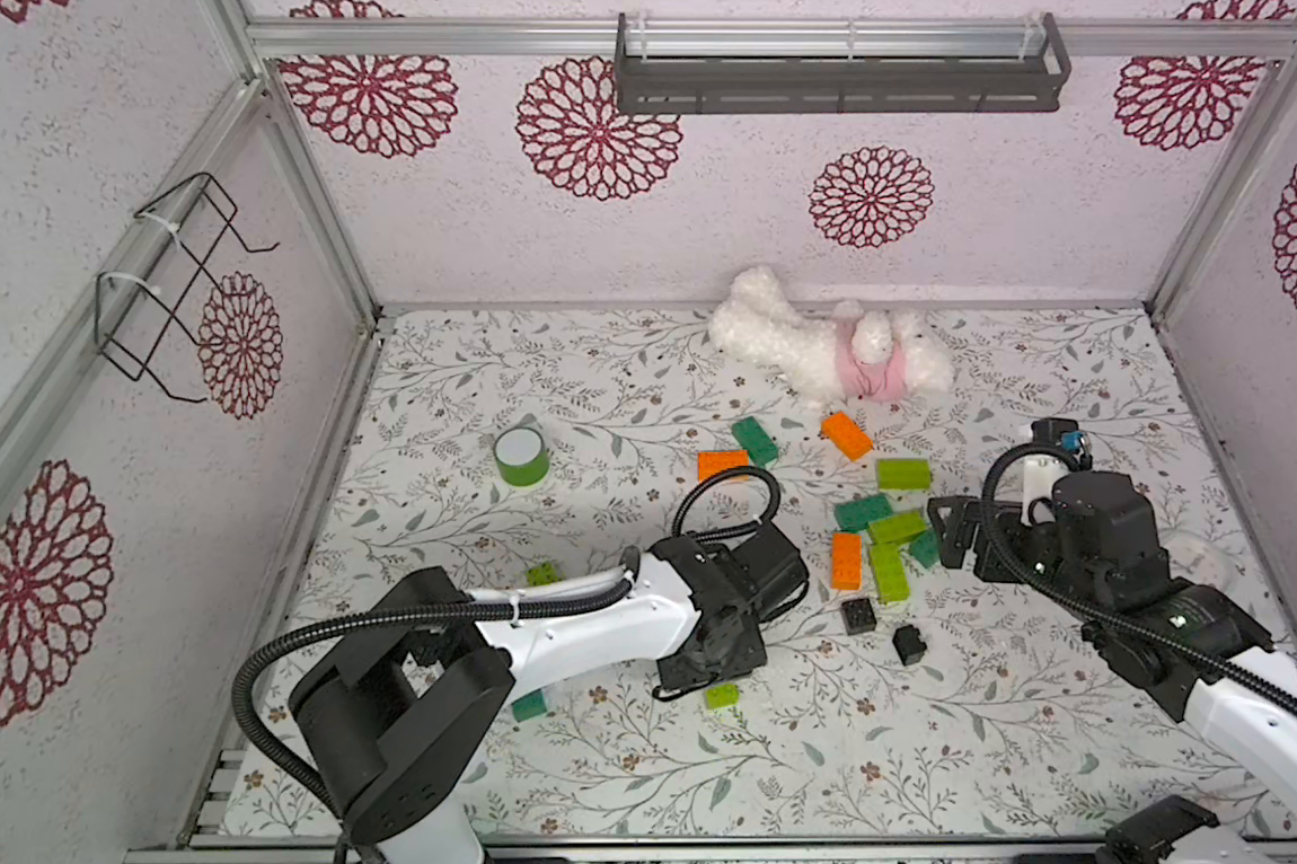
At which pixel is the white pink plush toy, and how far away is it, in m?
(846, 353), 1.047 m
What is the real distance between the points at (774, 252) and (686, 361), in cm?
20.7
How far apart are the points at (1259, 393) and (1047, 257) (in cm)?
32.8
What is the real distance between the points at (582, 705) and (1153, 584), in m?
0.563
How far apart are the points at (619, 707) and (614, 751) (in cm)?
4.3
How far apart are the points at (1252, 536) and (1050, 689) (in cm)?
38.4
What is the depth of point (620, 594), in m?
0.562
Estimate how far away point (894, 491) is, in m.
1.040
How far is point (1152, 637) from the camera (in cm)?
55.4
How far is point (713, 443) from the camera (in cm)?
108.5
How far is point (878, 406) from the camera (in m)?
1.124
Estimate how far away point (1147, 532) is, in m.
0.591
